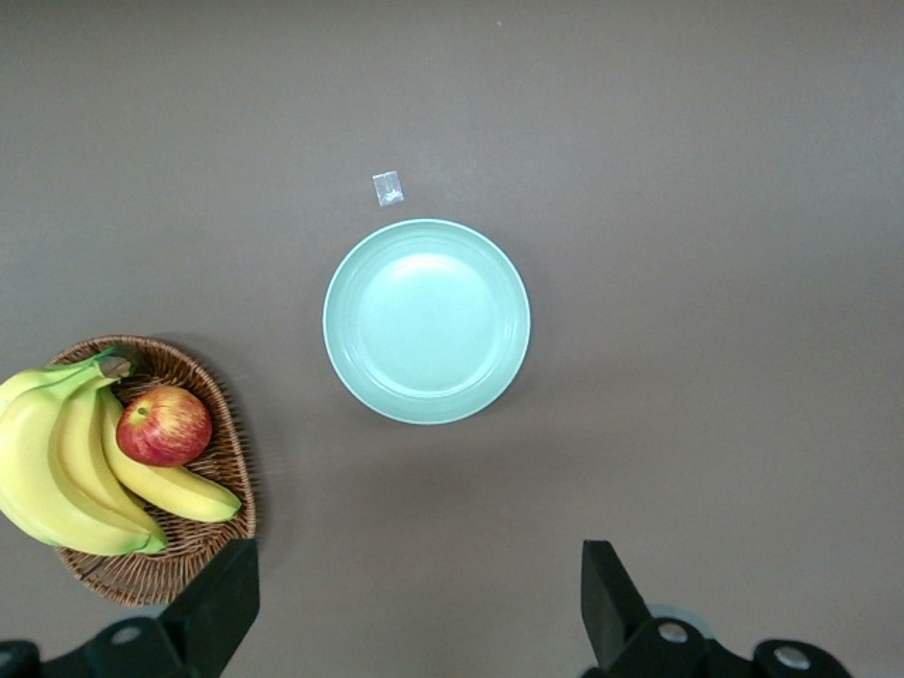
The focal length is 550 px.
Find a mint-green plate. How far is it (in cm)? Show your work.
Position in the image: (425, 310)
Edges: (324, 321), (528, 321)
Apparent span = 528 - 324 = 204 px
True span ≈ 19.6 cm
Depth = focal length · true span / apparent span = 550 · 19.6 / 204 = 52.8 cm
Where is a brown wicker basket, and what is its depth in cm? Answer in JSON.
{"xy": [133, 579], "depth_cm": 56.0}
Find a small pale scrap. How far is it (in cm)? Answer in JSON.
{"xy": [387, 184], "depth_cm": 53.2}
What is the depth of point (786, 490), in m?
0.573
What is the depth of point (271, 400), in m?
0.556
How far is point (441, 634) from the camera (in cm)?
58.8
